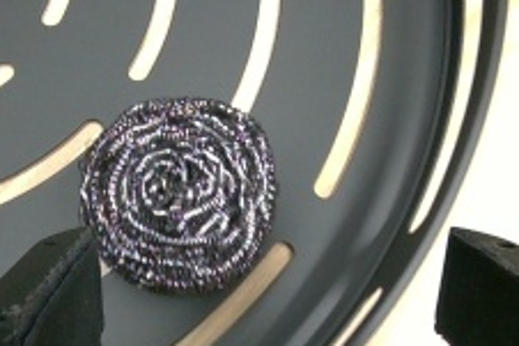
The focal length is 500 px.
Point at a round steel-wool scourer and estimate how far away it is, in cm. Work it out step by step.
Position in the image: (180, 195)
Endpoints: (81, 194), (274, 194)
Size in the image = 274 − 81 = 193 px
Actual size ≈ 5.4 cm
Depth = focal length × actual size / size in the image = 500 × 5.4 / 193 = 14.0 cm
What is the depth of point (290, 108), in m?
0.185
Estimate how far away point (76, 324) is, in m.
0.087
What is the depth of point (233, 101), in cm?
18.5
